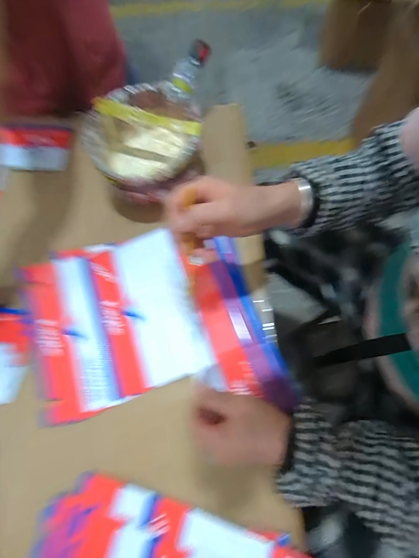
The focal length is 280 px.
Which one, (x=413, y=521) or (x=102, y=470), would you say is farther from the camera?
(x=102, y=470)

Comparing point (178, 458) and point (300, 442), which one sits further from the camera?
point (178, 458)

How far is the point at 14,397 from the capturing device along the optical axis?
15.72 inches

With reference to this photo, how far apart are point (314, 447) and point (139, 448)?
0.730 feet

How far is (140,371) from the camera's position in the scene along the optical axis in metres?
0.405

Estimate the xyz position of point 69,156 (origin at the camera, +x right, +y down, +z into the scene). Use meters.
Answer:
(-0.282, -0.246, 0.565)

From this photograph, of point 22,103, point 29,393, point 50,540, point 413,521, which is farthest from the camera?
point 22,103

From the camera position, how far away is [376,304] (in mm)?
432

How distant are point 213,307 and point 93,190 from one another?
326 mm

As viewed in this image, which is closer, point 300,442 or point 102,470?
point 300,442

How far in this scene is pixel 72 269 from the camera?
44.6cm

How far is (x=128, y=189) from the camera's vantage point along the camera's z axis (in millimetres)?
451

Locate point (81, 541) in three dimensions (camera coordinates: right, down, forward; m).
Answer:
(-0.152, 0.310, 0.332)

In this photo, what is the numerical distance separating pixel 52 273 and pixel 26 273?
0.129 ft

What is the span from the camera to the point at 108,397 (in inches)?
15.31

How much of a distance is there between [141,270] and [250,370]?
0.229 meters

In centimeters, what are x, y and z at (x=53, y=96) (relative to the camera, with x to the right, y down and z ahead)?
(-34.1, -40.0, 61.2)

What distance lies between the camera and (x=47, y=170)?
0.557 meters

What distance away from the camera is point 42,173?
1.802 ft

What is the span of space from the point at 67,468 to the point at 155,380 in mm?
152

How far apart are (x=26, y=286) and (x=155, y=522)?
0.368 meters

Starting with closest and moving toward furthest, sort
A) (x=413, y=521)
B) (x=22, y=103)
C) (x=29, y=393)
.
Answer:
(x=413, y=521) < (x=29, y=393) < (x=22, y=103)

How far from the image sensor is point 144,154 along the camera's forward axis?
1.678ft
